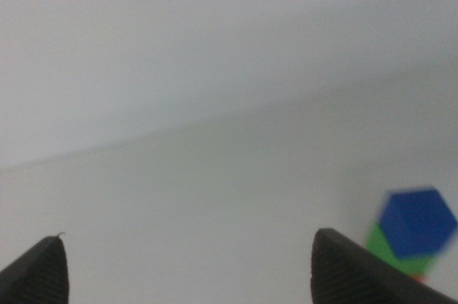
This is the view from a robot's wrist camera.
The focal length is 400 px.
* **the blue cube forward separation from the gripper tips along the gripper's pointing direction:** 0.26 m
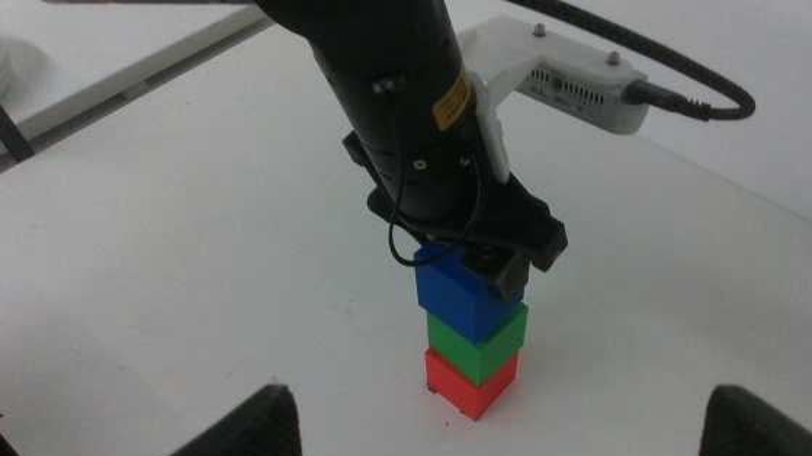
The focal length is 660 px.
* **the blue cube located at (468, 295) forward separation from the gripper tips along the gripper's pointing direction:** 0.25 m
